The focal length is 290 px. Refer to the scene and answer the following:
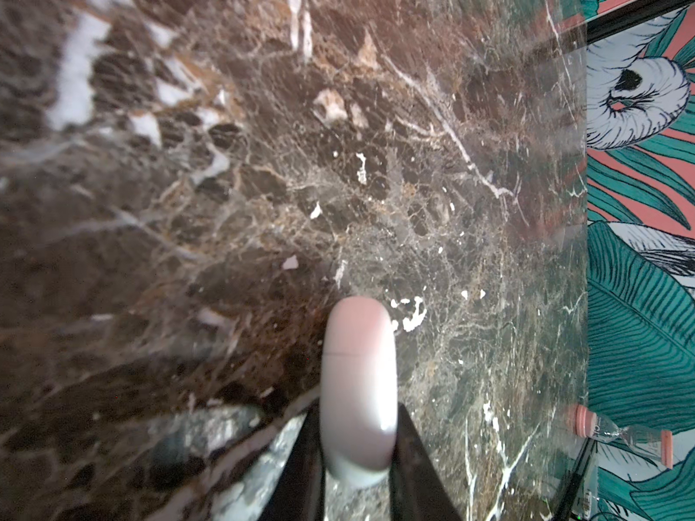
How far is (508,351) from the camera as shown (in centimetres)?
24.7

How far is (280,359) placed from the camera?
100 millimetres

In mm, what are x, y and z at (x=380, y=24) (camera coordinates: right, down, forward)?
(15, -102, 132)

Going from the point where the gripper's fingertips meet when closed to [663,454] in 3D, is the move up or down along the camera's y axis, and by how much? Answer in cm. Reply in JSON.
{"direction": "down", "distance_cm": 18.9}

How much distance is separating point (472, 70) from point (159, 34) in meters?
0.195

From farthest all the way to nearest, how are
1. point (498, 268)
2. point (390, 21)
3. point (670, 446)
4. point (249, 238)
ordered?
point (670, 446) > point (498, 268) > point (390, 21) > point (249, 238)

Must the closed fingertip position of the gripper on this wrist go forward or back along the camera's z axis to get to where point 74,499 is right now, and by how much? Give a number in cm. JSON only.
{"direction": "back", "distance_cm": 2.9}

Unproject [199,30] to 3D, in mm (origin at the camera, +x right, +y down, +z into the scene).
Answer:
(-41, -60, 81)

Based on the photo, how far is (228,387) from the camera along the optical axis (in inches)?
3.47

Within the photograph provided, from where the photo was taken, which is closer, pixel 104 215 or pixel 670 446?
pixel 104 215

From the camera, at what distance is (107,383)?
0.070 meters

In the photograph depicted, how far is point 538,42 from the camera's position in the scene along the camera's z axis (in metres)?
0.308

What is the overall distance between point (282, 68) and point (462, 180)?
0.437ft

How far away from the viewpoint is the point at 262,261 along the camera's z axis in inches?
3.73

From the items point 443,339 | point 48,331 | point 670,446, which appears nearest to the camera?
point 48,331

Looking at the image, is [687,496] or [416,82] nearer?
[416,82]

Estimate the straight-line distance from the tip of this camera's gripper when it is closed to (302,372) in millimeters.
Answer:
23

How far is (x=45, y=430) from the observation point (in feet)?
0.207

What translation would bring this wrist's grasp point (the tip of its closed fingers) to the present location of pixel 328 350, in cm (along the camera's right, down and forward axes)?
(-0.7, -2.6, -1.7)

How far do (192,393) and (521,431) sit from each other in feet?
0.980

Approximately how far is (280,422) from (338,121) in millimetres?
105

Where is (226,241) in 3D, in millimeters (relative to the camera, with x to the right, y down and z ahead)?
(-35, -5, 87)

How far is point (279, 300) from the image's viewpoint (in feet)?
0.325

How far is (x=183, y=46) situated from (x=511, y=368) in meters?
0.293

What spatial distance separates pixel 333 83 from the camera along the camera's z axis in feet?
0.373

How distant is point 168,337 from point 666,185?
770mm

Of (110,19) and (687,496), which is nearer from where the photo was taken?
(110,19)
